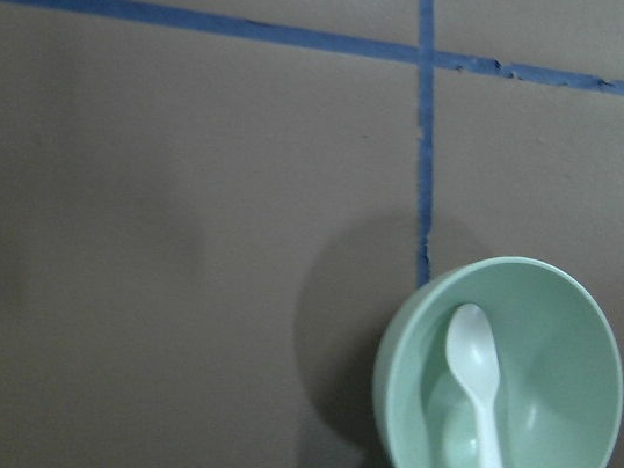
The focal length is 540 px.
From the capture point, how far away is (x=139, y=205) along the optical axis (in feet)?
0.85

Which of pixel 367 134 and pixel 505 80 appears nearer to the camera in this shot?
pixel 367 134

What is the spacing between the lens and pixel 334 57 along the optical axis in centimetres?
29.0

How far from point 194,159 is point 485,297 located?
170mm

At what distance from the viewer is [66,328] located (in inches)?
9.83

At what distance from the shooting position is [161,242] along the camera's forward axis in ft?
0.86

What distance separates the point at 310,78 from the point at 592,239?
206mm

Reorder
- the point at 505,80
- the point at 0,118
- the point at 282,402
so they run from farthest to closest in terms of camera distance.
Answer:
the point at 505,80 → the point at 282,402 → the point at 0,118

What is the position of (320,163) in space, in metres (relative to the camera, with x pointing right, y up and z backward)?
(0.005, 0.038, -0.287)

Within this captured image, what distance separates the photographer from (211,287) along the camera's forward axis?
0.883 feet

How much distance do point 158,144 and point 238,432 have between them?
0.486 ft

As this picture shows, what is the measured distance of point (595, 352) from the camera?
0.28 m

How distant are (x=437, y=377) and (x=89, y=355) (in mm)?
178

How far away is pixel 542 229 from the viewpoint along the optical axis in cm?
32.9

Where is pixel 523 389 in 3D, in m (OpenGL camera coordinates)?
(0.120, -0.088, -0.307)

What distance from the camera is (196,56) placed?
269 millimetres

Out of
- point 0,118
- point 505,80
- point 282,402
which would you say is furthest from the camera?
point 505,80

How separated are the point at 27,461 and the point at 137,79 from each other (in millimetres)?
182

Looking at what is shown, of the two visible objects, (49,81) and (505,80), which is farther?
(505,80)

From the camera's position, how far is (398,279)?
0.30 metres

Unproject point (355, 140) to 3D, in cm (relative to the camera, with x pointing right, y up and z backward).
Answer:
(2.4, 5.1, -29.3)

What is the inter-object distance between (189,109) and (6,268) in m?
0.11

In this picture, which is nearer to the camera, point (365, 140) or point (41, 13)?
point (41, 13)
